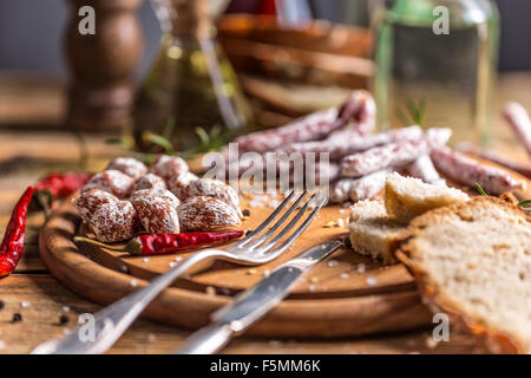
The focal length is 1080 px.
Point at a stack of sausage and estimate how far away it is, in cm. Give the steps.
Location: (374, 152)
Edges: (237, 138), (523, 183)
Span in the image = √((523 - 237)² + (183 - 138)²) = 290 px
Actual span ≈ 19.7 cm
Depth = focal length × actual span / span in the image = 1080 × 19.7 / 290 = 73.4 cm
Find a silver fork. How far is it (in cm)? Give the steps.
Location: (146, 294)
Edges: (33, 353), (323, 202)
Span in the image = √((323 - 33)² + (353 - 202)²) = 327 px
Actual span ≈ 16.6 cm
Depth = focal length × actual span / span in the image = 1080 × 16.6 / 327 = 54.8 cm
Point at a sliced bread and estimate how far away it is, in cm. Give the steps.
Location: (417, 197)
Edges: (385, 197), (467, 196)
Span in the image = √((467 - 385)² + (197 - 196)²) = 82 px
Actual span ≈ 4.7 cm
Depth = focal length × actual span / span in the image = 1080 × 4.7 / 82 = 61.9 cm
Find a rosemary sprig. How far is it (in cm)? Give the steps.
Location: (168, 147)
Edges: (107, 143), (229, 138)
Span in the image = √((229 - 107)² + (143 - 138)²) = 122 px
Actual span ≈ 9.0 cm
Depth = focal length × actual span / span in the image = 1080 × 9.0 / 122 = 79.7 cm
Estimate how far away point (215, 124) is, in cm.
85.3
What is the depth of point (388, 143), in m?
0.735
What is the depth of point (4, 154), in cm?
91.1
